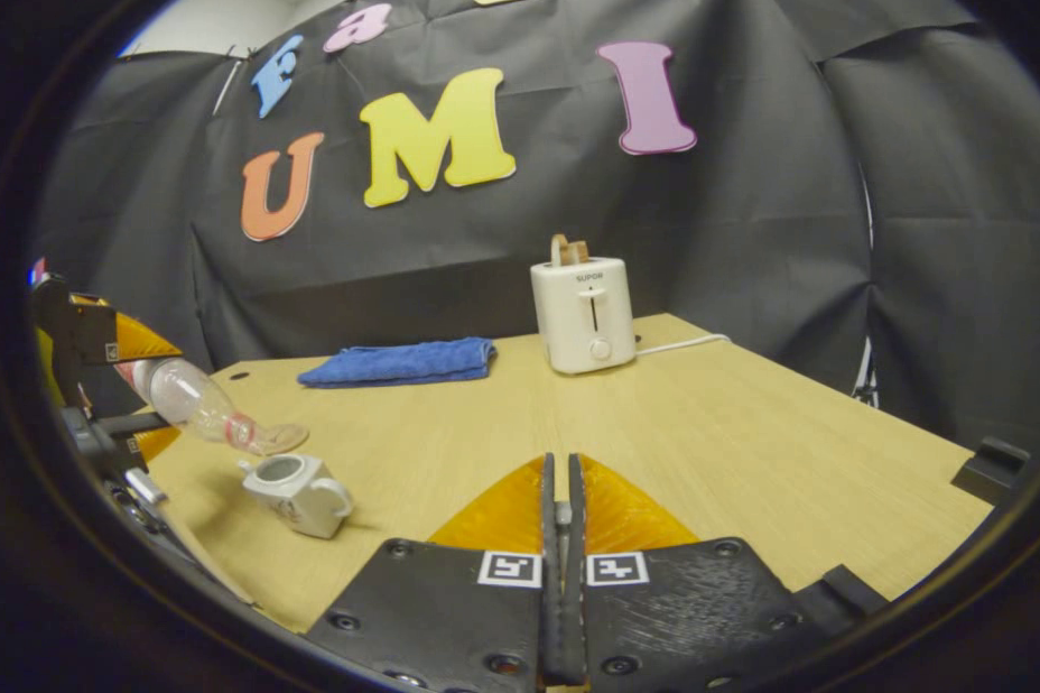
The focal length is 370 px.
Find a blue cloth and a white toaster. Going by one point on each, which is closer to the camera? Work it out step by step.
Blue cloth: at (449, 360), depth ≈ 57.0 cm
White toaster: at (578, 290), depth ≈ 49.2 cm
Depths: 49.2 < 57.0
Closer to the camera: white toaster
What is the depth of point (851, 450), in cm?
21.0
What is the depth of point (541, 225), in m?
0.723
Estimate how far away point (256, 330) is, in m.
0.830
